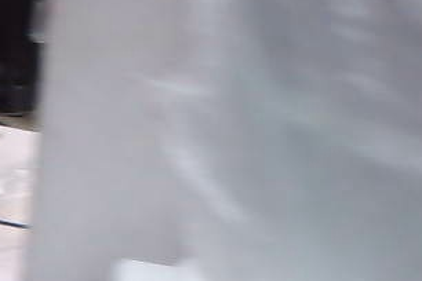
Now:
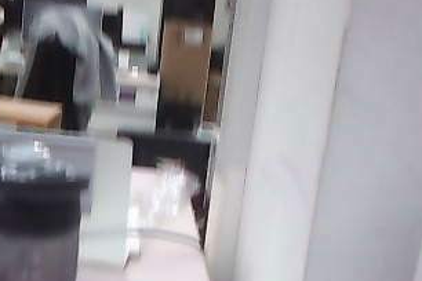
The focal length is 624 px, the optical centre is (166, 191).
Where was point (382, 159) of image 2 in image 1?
[83, 212]
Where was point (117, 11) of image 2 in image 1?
out of view
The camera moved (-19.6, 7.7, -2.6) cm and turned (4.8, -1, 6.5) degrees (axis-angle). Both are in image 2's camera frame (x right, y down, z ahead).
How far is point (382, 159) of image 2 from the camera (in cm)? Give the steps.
Same point in image 1: (83, 212)
Lens distortion: small
Without the rotation = (83, 212) rotated by (-4.8, 1, -6.5) degrees = (99, 273)
Shift in x = 99 − 382 = -283 px
Pixels from centre = 99 − 166 = -67 px
Depth = (focal length × move right − pixels from centre × move ahead) / shift = (624 × (-19.6) − (-67) × (-2.6)) / (-283) = (-12230.4 − 174.2) / (-283) = -12404.6 / (-283) = 43.8 cm
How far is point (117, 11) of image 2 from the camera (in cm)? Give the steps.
Same point in image 1: out of view, so can't triangulate
Depth ≈ 461.1 cm
